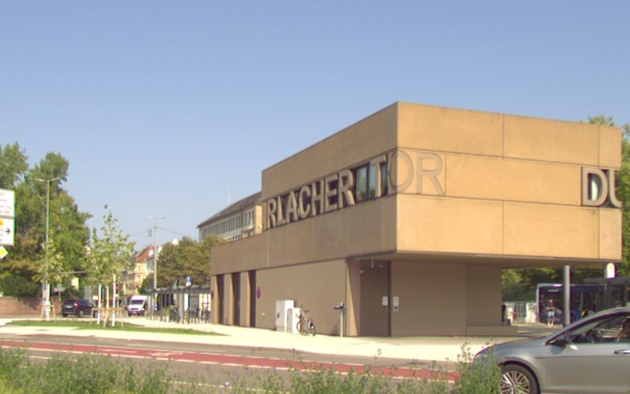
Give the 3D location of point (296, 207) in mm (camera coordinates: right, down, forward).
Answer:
(-781, 465, 31401)

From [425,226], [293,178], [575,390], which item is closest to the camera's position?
[575,390]

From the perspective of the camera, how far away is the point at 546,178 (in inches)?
1021

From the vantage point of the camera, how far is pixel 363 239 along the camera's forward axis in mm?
25294

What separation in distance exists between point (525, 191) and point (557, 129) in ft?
8.33

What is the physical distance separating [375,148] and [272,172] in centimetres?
987

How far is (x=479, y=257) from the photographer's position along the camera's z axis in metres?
24.5

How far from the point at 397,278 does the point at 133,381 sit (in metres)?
19.8

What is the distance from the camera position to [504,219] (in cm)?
2494

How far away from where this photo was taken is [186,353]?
19.9 meters

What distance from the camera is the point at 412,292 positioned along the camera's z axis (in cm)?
2733

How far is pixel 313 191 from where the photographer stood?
97.0ft

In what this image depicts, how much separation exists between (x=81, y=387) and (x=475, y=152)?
19.4 m

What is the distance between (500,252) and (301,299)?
28.6ft

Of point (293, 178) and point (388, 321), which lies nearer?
point (388, 321)

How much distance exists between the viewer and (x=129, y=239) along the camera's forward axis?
113 feet

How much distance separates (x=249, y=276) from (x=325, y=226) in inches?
389

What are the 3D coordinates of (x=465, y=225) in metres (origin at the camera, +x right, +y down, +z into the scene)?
(4.88, 0.93, 24.35)

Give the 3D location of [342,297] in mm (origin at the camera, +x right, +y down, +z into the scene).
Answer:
(1012, 3606, 26521)

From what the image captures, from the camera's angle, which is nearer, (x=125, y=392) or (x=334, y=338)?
(x=125, y=392)

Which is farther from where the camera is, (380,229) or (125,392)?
(380,229)

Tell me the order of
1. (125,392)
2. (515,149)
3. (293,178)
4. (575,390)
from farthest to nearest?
(293,178) > (515,149) > (575,390) > (125,392)

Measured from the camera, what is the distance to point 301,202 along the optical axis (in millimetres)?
30794
